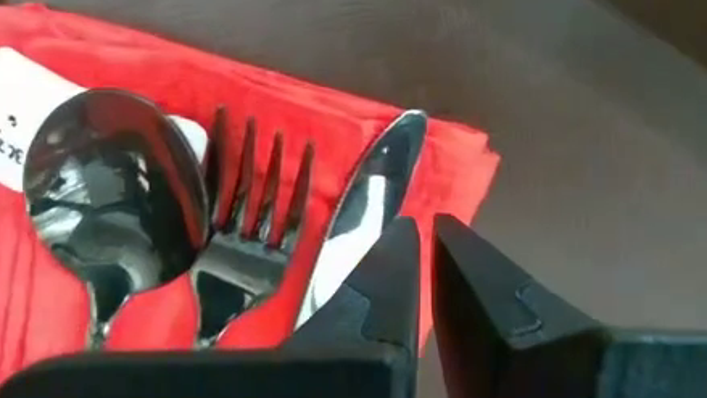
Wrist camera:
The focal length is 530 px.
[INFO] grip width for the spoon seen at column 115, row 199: 0.042 m
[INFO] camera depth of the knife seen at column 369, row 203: 0.126 m
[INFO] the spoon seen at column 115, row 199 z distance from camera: 0.122 m
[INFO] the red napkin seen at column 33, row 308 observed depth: 0.138 m
